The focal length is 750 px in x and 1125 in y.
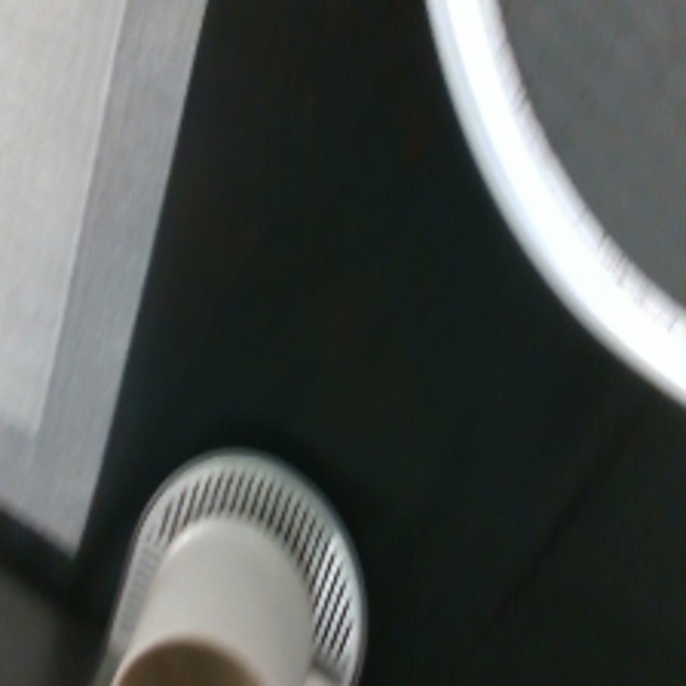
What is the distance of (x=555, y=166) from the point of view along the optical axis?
0.813 feet

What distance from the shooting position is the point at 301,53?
0.42 meters

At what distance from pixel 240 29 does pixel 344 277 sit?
109 mm

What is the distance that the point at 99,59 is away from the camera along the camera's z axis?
1.400ft

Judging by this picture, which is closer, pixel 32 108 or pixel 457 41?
pixel 457 41

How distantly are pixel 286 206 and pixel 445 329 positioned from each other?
0.10m

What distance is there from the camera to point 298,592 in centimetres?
43.8

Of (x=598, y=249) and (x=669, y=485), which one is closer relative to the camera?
(x=598, y=249)

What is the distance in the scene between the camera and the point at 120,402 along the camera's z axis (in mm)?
466

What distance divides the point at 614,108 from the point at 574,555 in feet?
0.86

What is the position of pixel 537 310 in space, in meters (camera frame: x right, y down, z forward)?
(0.106, -0.013, 0.435)

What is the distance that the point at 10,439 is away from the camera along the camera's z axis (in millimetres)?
478

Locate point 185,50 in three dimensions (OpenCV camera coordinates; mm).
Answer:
(-94, -109, 422)

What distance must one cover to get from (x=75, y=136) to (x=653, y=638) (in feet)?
1.32

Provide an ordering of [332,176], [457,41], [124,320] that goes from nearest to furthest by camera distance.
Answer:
1. [457,41]
2. [332,176]
3. [124,320]

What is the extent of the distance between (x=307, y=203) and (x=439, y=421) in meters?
0.12

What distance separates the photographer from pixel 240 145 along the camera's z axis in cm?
42.9

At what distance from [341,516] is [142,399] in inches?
5.19

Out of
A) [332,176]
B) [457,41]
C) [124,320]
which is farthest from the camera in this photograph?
[124,320]

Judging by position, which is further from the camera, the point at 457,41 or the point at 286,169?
the point at 286,169

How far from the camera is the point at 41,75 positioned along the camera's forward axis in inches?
16.97

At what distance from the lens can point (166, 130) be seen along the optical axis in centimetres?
43.1

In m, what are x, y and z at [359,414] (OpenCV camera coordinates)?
(0.003, 0.029, 0.456)
